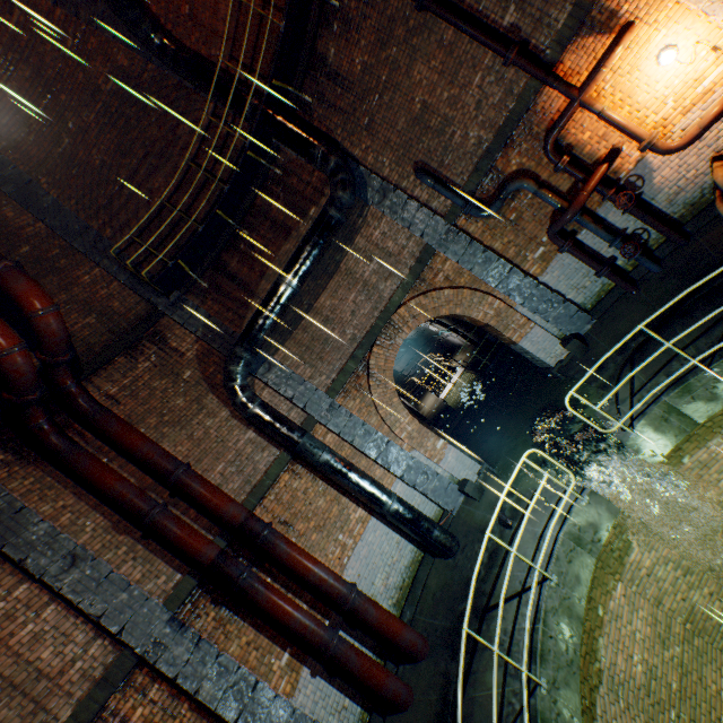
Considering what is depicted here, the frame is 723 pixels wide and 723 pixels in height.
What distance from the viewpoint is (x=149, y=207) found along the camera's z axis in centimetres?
1000

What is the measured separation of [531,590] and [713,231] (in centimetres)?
747

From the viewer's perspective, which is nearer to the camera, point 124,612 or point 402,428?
point 124,612

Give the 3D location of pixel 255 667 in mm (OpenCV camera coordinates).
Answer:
(-1858, 5376, 6359)

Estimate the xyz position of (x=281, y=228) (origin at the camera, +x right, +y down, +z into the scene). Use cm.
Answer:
(-222, -371, 1009)

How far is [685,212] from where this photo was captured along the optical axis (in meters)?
7.29

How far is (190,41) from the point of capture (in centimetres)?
891

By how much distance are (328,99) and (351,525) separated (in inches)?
408

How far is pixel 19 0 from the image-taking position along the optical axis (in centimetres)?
800

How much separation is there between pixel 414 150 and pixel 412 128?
0.46 meters

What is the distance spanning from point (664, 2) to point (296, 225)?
8.07m

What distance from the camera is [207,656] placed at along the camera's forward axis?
599 cm

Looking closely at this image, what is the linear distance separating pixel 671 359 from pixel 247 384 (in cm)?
866

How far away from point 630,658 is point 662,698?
2.19 feet

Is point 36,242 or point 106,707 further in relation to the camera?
point 36,242

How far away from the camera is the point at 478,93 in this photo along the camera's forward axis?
7633mm

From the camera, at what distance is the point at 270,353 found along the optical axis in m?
9.83

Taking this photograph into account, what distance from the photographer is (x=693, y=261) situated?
7176mm

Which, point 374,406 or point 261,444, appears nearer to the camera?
point 261,444

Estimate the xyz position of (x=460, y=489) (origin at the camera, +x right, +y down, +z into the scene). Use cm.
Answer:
(249, 323, 912)

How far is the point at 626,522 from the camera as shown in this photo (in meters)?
6.54

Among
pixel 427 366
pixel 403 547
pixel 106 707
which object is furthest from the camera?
pixel 427 366

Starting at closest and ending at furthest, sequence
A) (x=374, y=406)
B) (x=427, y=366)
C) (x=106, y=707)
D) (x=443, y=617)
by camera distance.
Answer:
(x=106, y=707)
(x=443, y=617)
(x=374, y=406)
(x=427, y=366)
